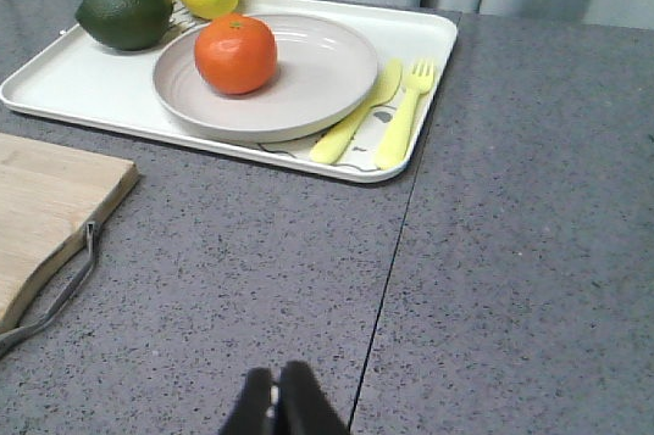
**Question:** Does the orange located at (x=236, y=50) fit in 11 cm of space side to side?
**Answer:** yep

